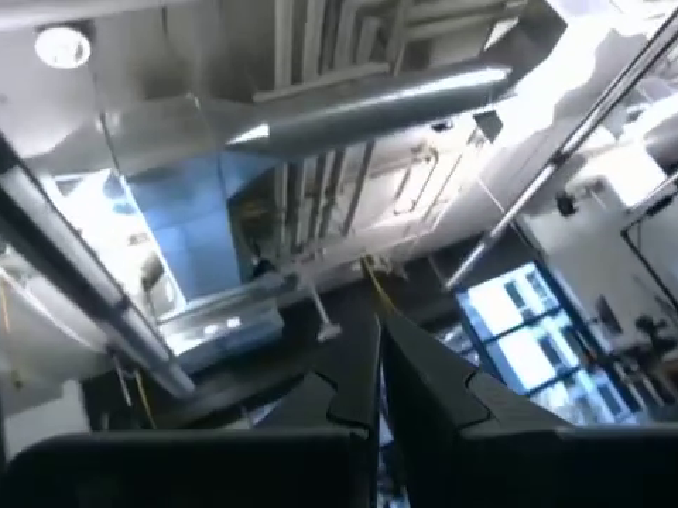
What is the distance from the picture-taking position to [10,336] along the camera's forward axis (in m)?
3.210

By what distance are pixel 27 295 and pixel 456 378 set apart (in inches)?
137.61

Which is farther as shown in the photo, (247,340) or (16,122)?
(247,340)

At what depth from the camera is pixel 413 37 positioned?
236.4cm

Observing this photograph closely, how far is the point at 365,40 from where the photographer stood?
7.439 feet

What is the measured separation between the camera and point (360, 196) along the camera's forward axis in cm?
360.8

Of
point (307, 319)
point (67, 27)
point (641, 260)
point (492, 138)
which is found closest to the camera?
point (67, 27)

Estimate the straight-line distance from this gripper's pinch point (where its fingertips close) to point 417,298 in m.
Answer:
4.984

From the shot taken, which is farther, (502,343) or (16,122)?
(502,343)

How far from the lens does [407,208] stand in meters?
4.028

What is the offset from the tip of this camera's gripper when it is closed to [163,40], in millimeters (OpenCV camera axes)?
(-714, -875, 1739)

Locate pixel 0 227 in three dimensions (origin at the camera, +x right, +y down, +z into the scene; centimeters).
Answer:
(-127.8, -9.9, 175.1)

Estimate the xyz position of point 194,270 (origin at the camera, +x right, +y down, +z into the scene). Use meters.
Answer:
(-0.975, 0.109, 3.138)

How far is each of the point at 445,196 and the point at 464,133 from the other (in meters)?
0.808

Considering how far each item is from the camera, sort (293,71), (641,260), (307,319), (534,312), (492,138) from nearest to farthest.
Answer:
(293,71) < (492,138) < (641,260) < (534,312) < (307,319)

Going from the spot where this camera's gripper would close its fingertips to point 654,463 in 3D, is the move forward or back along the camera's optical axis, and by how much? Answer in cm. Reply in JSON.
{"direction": "back", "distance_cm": 7.4}

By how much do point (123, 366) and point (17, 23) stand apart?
3405 millimetres

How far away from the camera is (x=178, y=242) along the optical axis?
9.113ft

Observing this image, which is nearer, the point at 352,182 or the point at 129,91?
the point at 129,91

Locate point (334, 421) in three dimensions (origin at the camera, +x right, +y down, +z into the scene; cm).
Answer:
(-0.1, 2.2, 6.0)

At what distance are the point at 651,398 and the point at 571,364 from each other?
65.8 cm

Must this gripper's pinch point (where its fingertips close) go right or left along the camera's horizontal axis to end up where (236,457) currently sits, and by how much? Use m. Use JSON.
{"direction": "left", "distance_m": 0.020}

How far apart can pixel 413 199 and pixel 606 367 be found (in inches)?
87.72

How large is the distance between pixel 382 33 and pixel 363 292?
3.279 metres

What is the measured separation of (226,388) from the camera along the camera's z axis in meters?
4.543

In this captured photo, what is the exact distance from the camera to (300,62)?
2.191 metres

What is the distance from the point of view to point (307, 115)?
2287 millimetres
